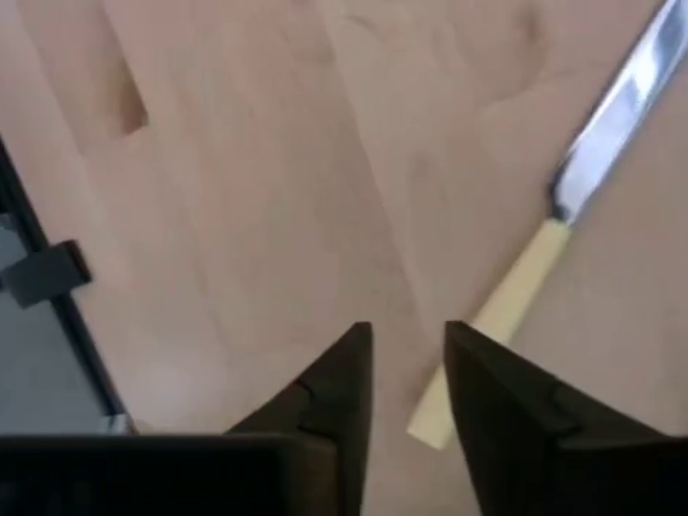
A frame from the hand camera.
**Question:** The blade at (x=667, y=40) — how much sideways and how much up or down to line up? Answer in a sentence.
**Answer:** The in-plane displacement between the gripper axis and the blade at (x=667, y=40) amounts to 0.09 metres right and 0.07 metres up.

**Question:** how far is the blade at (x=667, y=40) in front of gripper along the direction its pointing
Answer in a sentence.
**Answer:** The along-axis distance from the fingertips to the blade at (x=667, y=40) works out to 0.08 metres.

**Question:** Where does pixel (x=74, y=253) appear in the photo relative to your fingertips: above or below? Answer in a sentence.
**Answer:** Pixel (x=74, y=253) appears above the fingertips in the photo.

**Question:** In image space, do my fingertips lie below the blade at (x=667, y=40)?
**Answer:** Yes.

